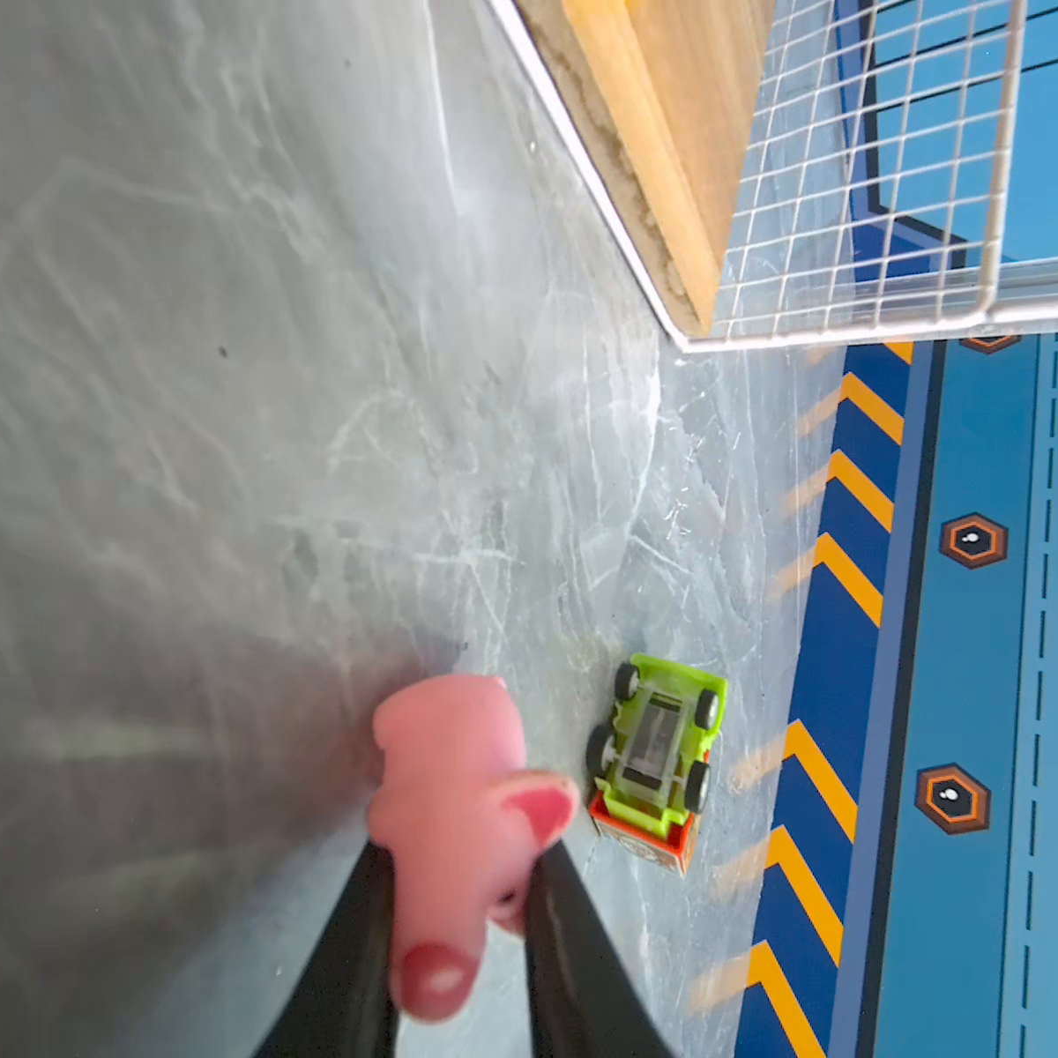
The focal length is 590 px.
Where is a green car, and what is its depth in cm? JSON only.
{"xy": [657, 746], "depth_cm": 17.3}
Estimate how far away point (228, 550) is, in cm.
8.1
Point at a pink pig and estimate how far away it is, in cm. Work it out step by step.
Location: (448, 787)
Opposite edges: (391, 856), (565, 830)
Span in the image = √((565 - 391)² + (856 - 830)²) = 176 px
True span ≈ 2.5 cm
Distance from the camera = focal length · true span / span in the image = 590 · 2.5 / 176 = 8.4 cm
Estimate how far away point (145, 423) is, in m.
0.071
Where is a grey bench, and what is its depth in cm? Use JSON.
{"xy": [48, 459], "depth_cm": 6.4}
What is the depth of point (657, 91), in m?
0.144
